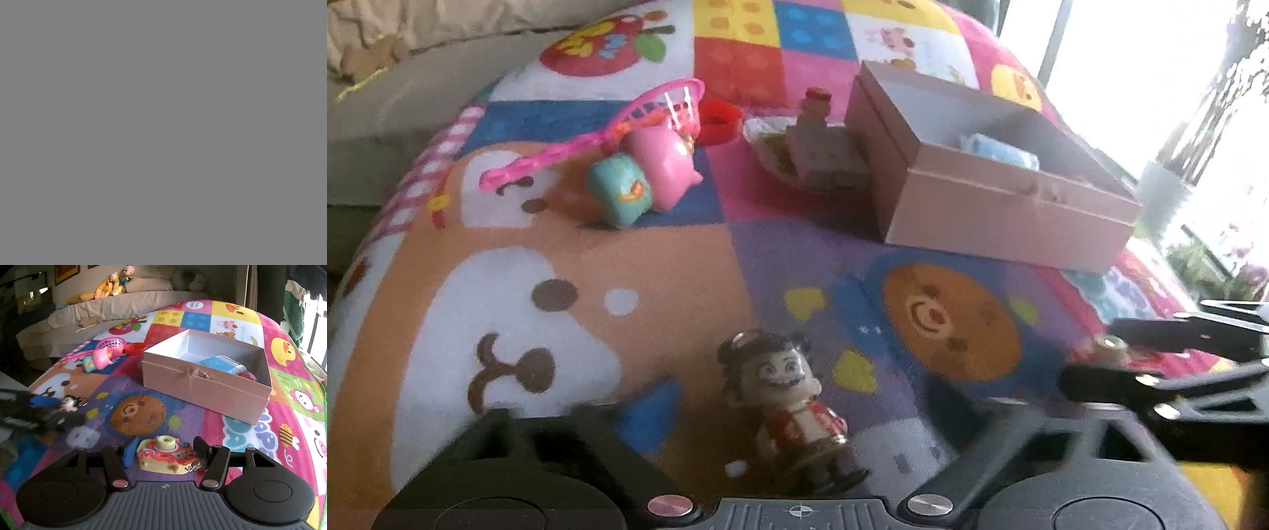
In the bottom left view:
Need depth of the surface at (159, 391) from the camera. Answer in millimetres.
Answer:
251 millimetres.
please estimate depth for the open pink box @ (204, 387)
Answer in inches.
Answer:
8.0 inches.
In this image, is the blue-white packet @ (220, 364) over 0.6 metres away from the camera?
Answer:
No.
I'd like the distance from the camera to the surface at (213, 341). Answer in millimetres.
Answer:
337 millimetres.
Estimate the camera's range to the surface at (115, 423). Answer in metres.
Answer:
0.203 metres.
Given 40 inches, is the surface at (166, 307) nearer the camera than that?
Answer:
Yes.
